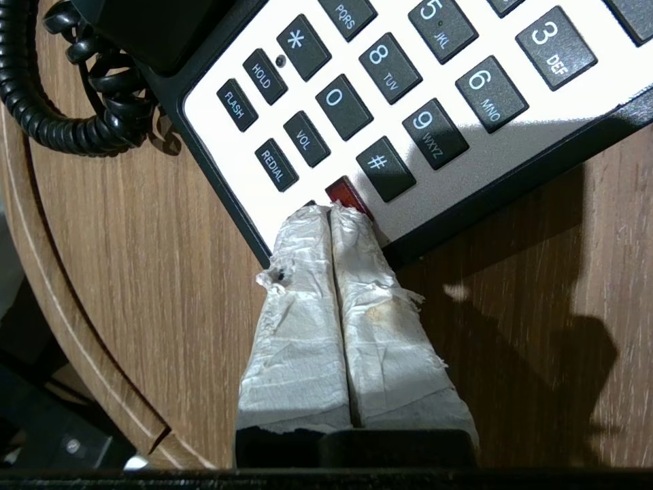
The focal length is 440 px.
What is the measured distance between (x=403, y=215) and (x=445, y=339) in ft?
0.207

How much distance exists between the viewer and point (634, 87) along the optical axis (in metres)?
0.098

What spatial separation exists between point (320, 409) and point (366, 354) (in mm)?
15

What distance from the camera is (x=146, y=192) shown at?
0.190 metres

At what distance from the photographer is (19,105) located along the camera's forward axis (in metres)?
0.182

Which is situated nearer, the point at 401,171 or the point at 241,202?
the point at 401,171

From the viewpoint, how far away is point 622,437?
152mm

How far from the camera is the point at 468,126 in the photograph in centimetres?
11.3

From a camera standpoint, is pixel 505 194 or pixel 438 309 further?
pixel 438 309

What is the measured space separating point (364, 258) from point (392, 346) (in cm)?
2.7

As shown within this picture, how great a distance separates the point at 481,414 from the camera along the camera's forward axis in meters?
0.164

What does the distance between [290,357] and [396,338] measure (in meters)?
0.021

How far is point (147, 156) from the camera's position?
0.614 ft

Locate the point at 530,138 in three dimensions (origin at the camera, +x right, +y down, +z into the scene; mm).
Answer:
(48, -25, 108)

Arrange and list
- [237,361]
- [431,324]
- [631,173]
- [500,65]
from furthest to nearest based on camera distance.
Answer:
[237,361] > [431,324] > [631,173] > [500,65]

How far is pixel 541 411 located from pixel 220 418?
130 mm

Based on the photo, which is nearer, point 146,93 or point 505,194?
point 505,194

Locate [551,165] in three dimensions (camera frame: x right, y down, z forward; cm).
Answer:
(5.3, -1.9, 10.8)

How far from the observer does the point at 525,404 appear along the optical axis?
160 millimetres

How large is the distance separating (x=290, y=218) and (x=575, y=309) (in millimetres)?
102

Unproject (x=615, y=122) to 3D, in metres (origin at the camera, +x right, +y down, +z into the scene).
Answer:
(0.064, -0.027, 0.101)

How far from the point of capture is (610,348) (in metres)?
0.150

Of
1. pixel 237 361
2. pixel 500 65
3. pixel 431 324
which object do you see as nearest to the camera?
pixel 500 65
